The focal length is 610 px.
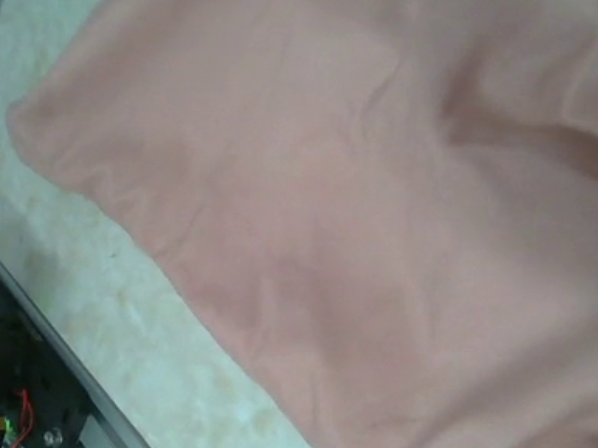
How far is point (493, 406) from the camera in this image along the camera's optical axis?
213mm

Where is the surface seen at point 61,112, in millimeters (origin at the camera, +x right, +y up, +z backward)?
(-167, 78, -428)

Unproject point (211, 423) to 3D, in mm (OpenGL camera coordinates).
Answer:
(-47, -107, -316)

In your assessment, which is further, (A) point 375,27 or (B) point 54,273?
(B) point 54,273

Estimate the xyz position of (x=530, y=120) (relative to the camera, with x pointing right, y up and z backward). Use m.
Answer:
(0.087, 0.039, -0.240)

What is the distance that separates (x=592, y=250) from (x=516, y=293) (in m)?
0.03

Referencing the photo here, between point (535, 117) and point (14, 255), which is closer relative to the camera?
point (535, 117)

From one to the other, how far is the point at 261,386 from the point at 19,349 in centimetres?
22.4

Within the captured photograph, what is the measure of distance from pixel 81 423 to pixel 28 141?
0.677 feet

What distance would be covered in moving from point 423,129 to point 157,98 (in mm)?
195

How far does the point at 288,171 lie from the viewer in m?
0.31

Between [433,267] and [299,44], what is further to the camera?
[299,44]

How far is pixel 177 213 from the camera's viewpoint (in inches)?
14.22

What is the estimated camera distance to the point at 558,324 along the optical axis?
0.682 ft

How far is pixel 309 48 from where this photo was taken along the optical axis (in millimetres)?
318

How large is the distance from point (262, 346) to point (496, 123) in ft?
0.48

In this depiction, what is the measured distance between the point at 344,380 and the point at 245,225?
101 mm

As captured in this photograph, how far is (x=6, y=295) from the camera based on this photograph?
1.543ft

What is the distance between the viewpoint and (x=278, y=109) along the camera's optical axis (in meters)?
0.32

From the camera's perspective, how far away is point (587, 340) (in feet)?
0.65

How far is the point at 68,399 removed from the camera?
38.9 cm

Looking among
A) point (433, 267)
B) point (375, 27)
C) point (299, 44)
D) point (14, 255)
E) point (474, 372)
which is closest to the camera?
point (474, 372)

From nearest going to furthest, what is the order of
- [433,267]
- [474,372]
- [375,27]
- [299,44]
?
1. [474,372]
2. [433,267]
3. [375,27]
4. [299,44]
